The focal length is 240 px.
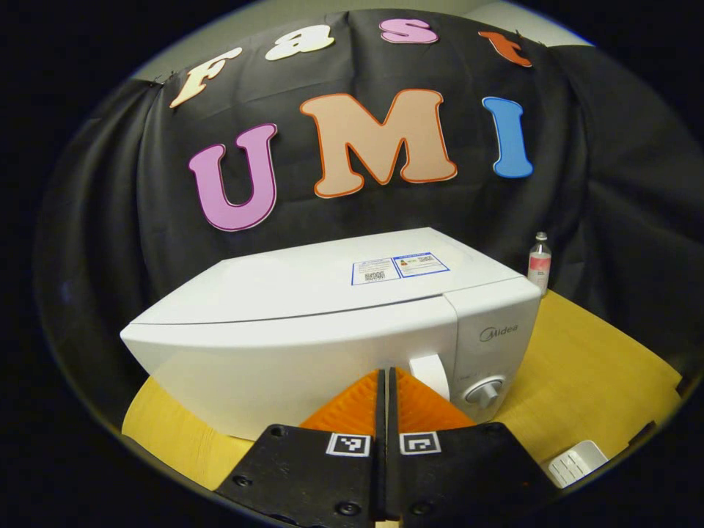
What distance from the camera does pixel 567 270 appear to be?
587 mm

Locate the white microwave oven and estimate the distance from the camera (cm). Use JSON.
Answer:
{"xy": [325, 331], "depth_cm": 13.2}

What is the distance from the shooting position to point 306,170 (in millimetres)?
533

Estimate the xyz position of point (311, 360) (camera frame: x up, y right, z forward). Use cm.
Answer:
(-6.6, -2.7, 13.2)

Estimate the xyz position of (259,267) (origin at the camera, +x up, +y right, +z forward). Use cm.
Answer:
(-0.4, -12.2, 29.0)

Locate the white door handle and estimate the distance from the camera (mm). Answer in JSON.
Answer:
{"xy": [431, 373], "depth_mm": 122}

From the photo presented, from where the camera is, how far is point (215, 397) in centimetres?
15.6

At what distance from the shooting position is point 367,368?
13.5 centimetres

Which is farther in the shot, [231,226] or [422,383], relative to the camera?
[231,226]

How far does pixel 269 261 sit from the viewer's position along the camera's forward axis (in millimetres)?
313

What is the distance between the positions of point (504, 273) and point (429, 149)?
484 millimetres

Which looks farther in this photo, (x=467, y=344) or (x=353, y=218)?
(x=353, y=218)

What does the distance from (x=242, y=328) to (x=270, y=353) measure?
33mm

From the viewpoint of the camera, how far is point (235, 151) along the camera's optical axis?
51.8 cm

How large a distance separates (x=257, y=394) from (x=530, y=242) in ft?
2.493

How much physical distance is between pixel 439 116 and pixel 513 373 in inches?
24.96

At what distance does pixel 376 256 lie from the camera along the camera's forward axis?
249 millimetres

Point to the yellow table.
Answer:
(595, 367)

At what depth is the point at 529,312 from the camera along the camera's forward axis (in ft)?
0.417

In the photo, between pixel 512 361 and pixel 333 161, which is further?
pixel 333 161
